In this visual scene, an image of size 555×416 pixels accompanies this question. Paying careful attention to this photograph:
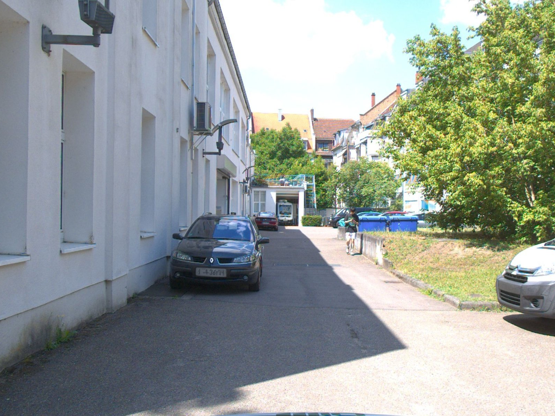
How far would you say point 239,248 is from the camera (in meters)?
10.8

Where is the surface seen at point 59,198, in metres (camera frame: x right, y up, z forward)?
(-2.46, 0.10, 6.39)

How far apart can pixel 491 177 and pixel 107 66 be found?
10465 mm

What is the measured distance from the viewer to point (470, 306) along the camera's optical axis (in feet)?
31.2

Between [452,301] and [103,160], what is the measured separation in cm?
634

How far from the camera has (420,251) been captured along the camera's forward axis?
53.5ft

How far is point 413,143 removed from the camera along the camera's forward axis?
62.1 ft

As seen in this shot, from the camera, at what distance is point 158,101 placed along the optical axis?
11.6 m

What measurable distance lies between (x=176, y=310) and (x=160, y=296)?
143cm

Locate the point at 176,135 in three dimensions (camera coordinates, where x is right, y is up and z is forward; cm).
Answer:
(-234, 162, 1307)

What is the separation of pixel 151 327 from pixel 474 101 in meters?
13.3

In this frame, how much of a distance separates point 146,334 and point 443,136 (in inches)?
507

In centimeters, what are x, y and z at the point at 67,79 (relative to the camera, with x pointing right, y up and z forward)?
(-284, 166, 766)

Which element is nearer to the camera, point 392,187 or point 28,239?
point 28,239

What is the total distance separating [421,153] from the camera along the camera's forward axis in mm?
18684

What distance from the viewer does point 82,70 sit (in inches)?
294

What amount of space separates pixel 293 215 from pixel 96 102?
56.2m

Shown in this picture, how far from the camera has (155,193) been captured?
11443mm

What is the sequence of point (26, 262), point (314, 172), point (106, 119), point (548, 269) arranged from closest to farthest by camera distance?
point (26, 262), point (548, 269), point (106, 119), point (314, 172)

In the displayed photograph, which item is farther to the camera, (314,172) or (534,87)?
(314,172)

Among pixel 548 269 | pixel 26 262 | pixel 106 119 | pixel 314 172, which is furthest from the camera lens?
pixel 314 172

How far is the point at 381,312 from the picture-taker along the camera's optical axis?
9.14 m

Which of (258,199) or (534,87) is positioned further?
(258,199)
